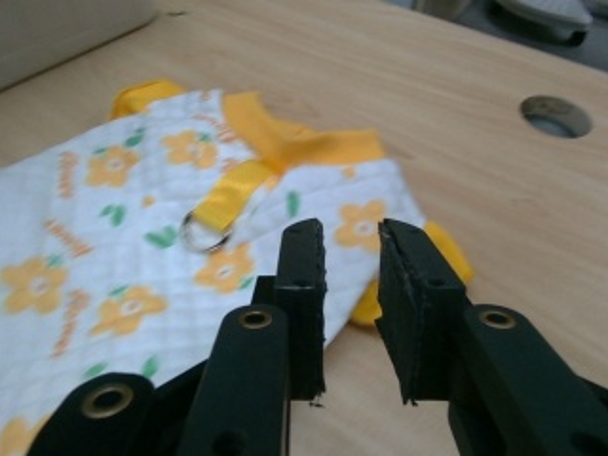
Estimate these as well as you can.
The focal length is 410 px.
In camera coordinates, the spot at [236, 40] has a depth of 34.3 centimetres.
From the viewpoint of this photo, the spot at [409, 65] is 32.2 centimetres away.
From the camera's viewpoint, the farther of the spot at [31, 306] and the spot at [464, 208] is the spot at [464, 208].
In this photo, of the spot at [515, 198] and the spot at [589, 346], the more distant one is the spot at [515, 198].
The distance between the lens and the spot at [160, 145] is 22.8 centimetres.
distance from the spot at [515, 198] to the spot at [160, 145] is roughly 20.3 centimetres
